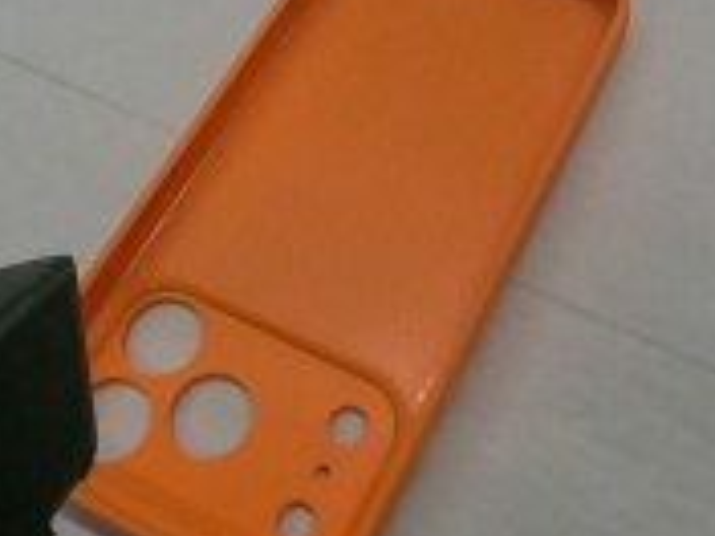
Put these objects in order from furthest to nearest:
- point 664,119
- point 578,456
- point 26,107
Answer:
point 26,107 → point 664,119 → point 578,456

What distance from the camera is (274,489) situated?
17.3 centimetres

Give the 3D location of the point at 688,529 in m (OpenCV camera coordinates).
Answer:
(0.061, 0.048, 0.159)

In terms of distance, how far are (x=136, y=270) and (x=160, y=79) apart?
0.162ft

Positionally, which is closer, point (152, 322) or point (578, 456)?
point (578, 456)

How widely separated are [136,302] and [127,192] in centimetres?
2.7

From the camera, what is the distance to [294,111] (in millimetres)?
204

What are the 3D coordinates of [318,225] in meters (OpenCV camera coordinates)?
(-0.008, -0.009, 0.192)

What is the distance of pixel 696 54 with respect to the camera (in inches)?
7.66

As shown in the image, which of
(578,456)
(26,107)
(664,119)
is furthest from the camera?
(26,107)

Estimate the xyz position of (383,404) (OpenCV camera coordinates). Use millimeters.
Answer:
(6, 27, 176)

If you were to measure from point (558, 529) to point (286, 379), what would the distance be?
6.0cm

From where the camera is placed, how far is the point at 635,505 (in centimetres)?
16.2

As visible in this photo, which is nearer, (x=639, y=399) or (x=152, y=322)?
(x=639, y=399)

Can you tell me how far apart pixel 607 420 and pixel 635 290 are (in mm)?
28

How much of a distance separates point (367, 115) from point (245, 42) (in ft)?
0.113

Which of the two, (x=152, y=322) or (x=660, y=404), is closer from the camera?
(x=660, y=404)

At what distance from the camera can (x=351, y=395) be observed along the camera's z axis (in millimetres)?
177

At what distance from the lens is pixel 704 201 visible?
0.596ft

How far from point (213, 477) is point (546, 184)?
0.089m

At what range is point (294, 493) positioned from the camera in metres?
0.172

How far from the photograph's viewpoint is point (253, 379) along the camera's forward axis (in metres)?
0.182

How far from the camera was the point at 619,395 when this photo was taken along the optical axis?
0.170 m
